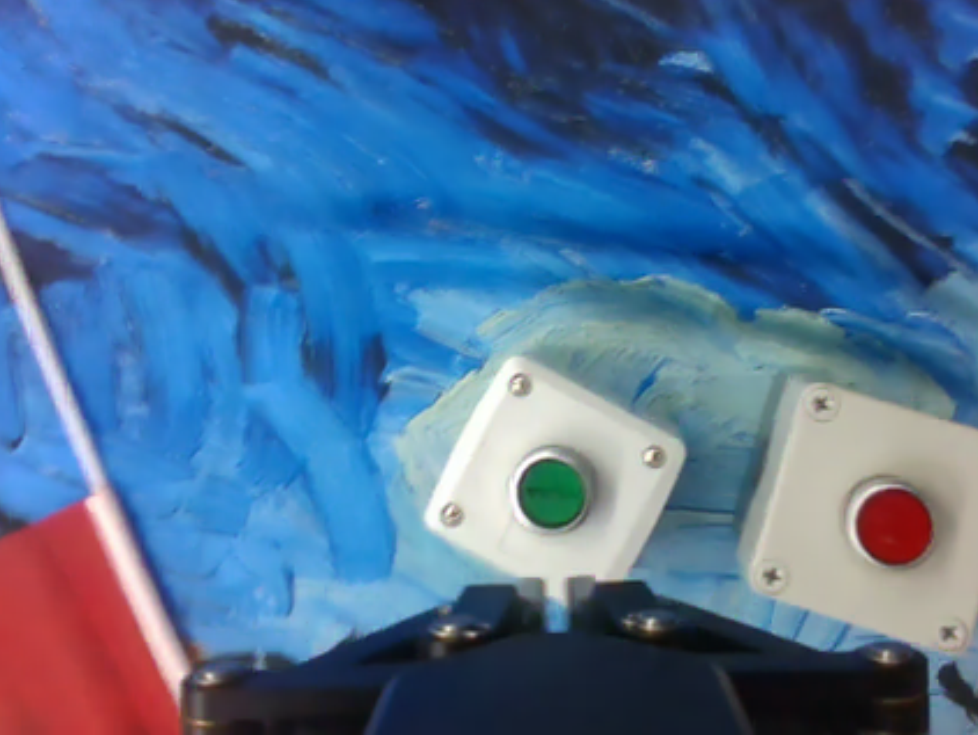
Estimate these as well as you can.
[request] In image pixels, stepping by dx = x of the small green button at (550, 483) minus x of the red button at (895, 522) moves you which way, left or right?
a: left
b: right
[reply] a: left
[request] After rotating the picture a whole turn, is the small green button at (550, 483) on the right or left of the red button at (895, 522)?
a: right
b: left
[reply] b: left
